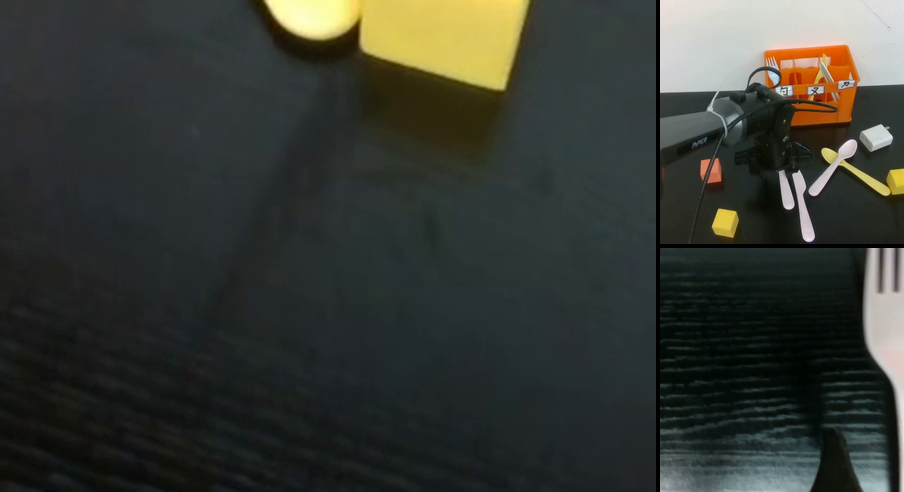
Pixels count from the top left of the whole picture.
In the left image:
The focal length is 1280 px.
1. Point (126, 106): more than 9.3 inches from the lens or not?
yes
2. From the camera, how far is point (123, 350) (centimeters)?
27.4 centimeters
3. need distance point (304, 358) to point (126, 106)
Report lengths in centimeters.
7.2 centimeters
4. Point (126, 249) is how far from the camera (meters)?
0.283 meters
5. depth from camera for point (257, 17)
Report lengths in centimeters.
30.7 centimeters
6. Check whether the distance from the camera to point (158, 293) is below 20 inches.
yes
